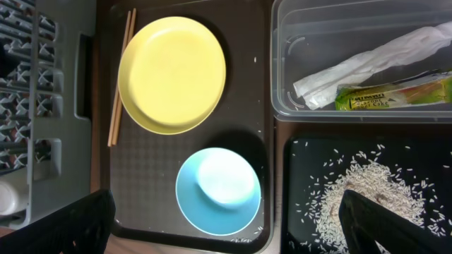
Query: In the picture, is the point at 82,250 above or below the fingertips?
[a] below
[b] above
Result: a
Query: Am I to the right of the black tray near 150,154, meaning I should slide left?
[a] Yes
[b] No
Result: a
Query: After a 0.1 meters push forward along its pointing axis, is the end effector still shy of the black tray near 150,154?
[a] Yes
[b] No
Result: a
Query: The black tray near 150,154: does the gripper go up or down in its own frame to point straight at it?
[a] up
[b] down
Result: b
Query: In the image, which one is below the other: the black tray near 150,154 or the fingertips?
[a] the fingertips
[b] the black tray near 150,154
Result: a
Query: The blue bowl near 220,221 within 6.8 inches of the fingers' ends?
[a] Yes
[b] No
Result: b
